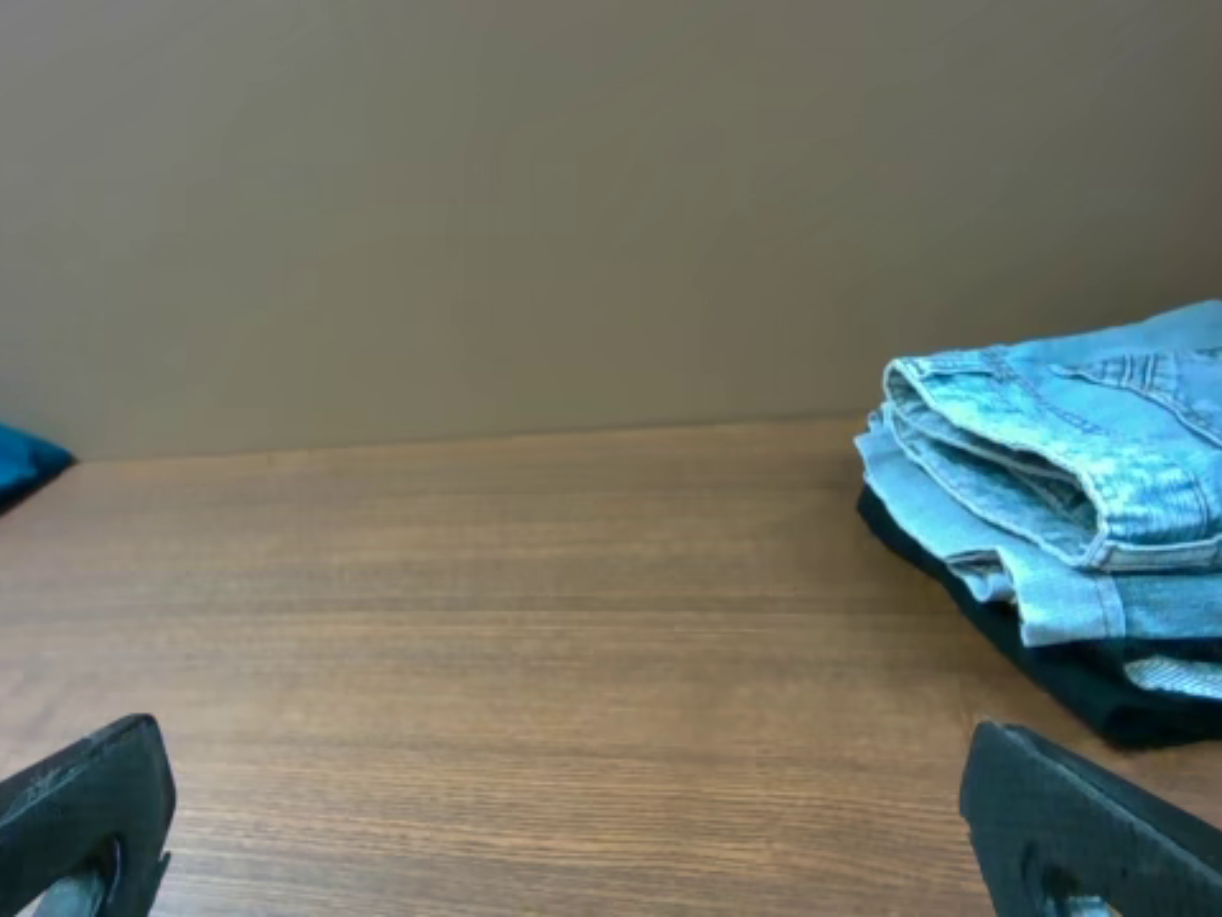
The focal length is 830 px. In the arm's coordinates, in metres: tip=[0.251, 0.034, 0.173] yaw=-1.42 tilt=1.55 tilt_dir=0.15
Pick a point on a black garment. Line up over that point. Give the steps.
Black garment: pixel (1103, 694)
Spot straight below the gripper: below the image
Offset right in the image ≈ 0.169 m
Offset up in the image ≈ 0.166 m
Image right, in the arm's axes = (cos(yaw), sin(yaw)) = (cos(-1.42), sin(-1.42)) = (0.150, -0.989)
Image up, in the arm's axes = (-sin(yaw), cos(yaw)) = (0.989, 0.150)
Move = offset right × image right + offset up × image up = 0.169 × (0.150, -0.989) + 0.166 × (0.989, 0.150) = (0.190, -0.142) m
Target = tip + move = (0.251, 0.034) + (0.190, -0.142) = (0.441, -0.108) m
Length of the move = √(0.190² + (-0.142)²) = 0.237 m
Already lined up (within 0.02 m)? 0.237 ≥ 0.02, so no
